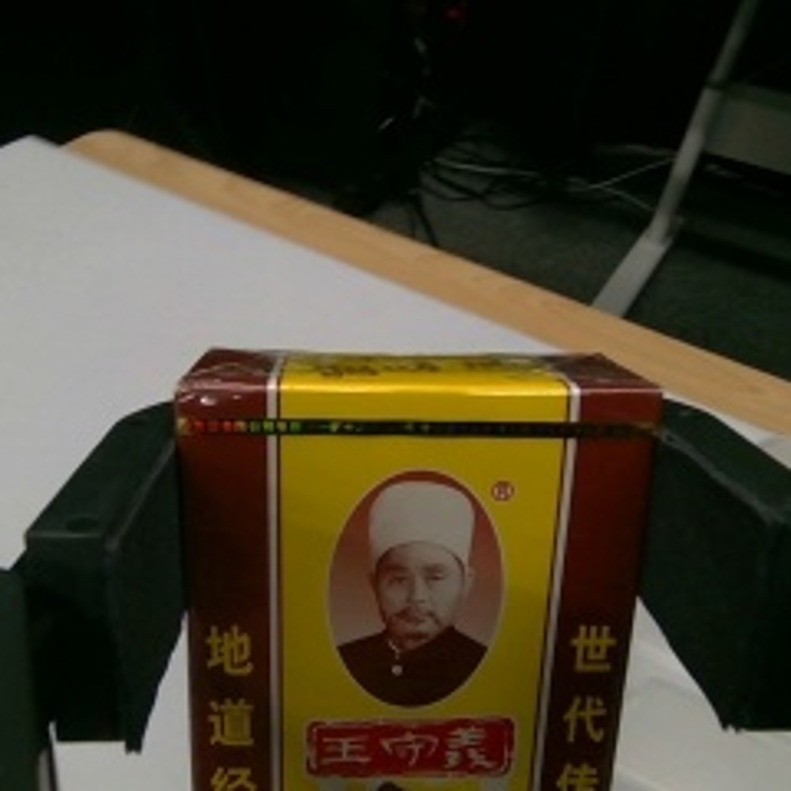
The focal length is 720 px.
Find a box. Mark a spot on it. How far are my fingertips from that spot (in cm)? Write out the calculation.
Where the fingertips would meet: at (404, 436), depth ≈ 11.2 cm
Box: at (413, 486), depth ≈ 8.6 cm
Forward = object depth - fingertip depth = 8.6 - 11.2 = -2.6 cm
Right of the fingertips ≈ -0.1 cm
Down from the fingertips ≈ 0.4 cm
Straight-line distance = sqrt(forward^2 + right^2 + down^2) = sqrt((-2.6)^2 + (-0.1)^2 + 0.4^2) = 2.6 cm
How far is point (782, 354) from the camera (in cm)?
145.9
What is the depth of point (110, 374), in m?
0.373
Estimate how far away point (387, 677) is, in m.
0.091
